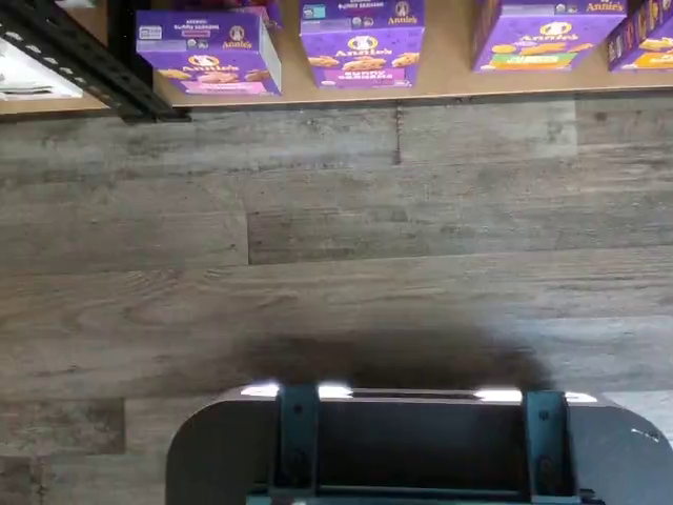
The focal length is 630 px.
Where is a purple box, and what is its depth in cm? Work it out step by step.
Position in the image: (519, 34)
Edge pixels: (474, 35), (607, 35)
Size in pixels = 607 - 474 = 133 px
Real size ≈ 16.5 cm
Depth = focal length * real size / size in pixels = 630 * 16.5 / 133 = 78.2 cm
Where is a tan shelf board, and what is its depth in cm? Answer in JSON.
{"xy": [445, 74], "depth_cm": 89.8}
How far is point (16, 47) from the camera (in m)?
0.671
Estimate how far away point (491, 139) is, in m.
0.960
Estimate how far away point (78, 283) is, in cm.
98.6
